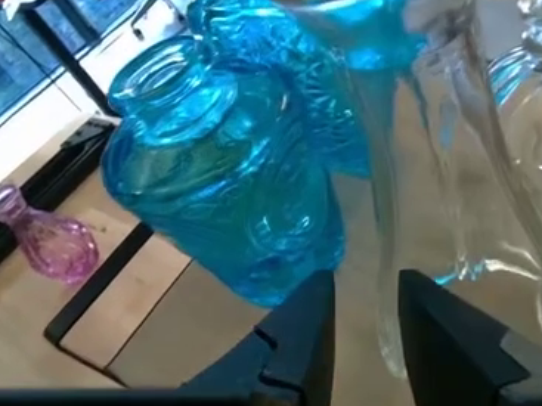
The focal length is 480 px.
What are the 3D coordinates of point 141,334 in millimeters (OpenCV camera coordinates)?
(-56, 57, 216)

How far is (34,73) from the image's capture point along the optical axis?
11.548ft

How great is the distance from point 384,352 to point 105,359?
122 millimetres

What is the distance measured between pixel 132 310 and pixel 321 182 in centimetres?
10.4

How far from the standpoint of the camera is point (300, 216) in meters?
0.166

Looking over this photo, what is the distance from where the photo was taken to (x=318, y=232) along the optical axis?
0.569 ft

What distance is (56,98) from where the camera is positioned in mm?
3321

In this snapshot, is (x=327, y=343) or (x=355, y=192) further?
(x=355, y=192)

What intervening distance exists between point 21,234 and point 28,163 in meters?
0.304

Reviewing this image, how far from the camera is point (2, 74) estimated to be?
342.2 cm

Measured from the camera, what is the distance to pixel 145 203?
14.7 cm

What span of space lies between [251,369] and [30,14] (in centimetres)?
253.9

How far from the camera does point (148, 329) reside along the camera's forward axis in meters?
0.217

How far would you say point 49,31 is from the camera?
2333 mm

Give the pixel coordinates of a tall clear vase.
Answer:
(423, 132)

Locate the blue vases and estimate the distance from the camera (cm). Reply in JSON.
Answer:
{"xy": [216, 192], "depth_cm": 14.3}

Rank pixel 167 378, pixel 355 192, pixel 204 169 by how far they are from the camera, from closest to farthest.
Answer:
pixel 204 169
pixel 167 378
pixel 355 192

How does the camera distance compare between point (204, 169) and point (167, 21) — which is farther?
point (167, 21)

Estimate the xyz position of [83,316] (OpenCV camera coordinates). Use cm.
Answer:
(-7.1, 4.4, 19.2)
